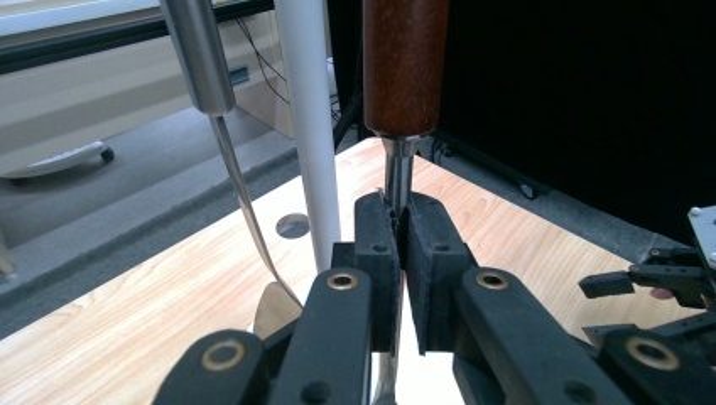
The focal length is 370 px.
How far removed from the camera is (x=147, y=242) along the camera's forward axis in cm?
129.3

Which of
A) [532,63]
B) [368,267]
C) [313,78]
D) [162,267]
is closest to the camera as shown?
[368,267]

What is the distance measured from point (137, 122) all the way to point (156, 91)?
0.124 meters

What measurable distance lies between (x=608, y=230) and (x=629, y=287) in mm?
1218

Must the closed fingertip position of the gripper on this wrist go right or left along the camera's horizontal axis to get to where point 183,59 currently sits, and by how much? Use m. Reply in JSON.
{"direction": "left", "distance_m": 0.070}

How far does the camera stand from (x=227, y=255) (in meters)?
0.467

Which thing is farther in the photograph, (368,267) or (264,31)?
(264,31)

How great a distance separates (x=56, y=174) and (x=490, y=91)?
1827mm

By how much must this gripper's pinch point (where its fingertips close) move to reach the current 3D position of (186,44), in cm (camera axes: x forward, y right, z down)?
(0.8, -6.7, -6.0)

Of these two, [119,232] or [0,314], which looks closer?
[0,314]

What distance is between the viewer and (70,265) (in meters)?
1.220

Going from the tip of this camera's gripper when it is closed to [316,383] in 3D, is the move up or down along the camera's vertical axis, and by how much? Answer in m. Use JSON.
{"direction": "down", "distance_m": 0.017}

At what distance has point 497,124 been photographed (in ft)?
4.152

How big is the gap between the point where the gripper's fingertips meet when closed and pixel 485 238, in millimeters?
399

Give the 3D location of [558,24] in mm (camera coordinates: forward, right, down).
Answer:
(953, 523, -468)

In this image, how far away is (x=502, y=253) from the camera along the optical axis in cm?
45.8

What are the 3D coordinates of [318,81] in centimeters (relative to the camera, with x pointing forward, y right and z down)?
(16.1, -1.8, -5.3)

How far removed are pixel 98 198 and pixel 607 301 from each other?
1.710m

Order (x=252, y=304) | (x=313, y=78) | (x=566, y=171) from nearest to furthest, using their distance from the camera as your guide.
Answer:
(x=313, y=78)
(x=252, y=304)
(x=566, y=171)

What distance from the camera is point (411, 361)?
0.349 m

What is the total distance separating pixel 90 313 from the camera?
0.409 metres

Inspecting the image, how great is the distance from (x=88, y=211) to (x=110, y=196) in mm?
98

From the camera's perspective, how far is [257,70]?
4.842 feet

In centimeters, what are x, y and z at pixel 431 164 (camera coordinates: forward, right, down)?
(60.3, 12.0, -6.3)

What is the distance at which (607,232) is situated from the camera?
1326mm

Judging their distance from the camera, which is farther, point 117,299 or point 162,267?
point 162,267

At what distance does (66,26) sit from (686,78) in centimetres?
154.6
